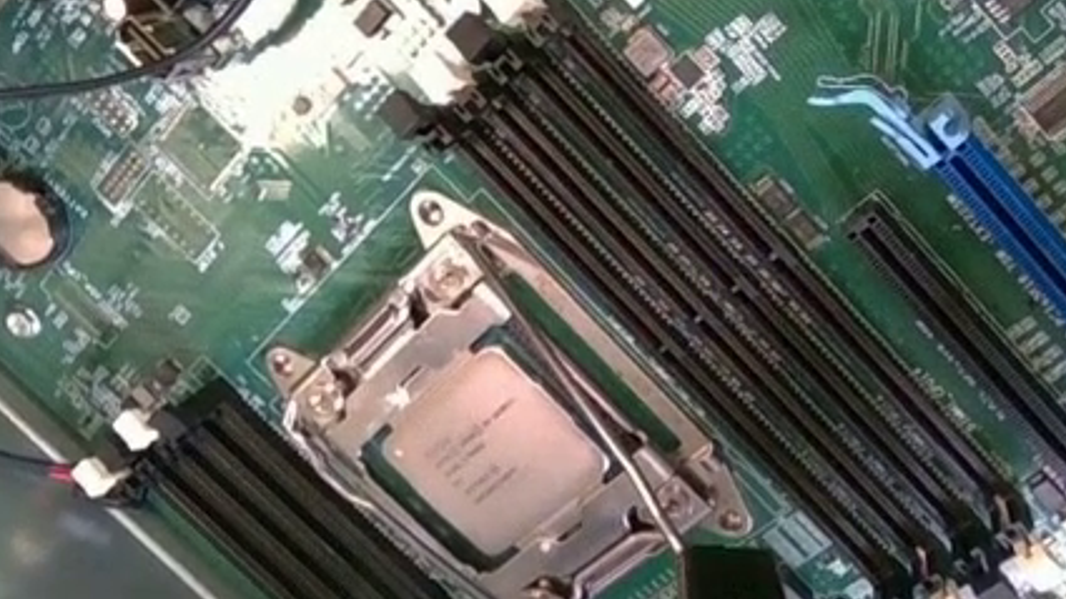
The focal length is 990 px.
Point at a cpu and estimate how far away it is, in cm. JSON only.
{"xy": [480, 444], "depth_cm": 22.1}
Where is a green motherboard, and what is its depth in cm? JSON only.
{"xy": [680, 21], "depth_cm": 18.8}
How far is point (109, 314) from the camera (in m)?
0.24
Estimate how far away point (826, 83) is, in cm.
18.7
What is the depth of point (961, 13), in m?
0.18
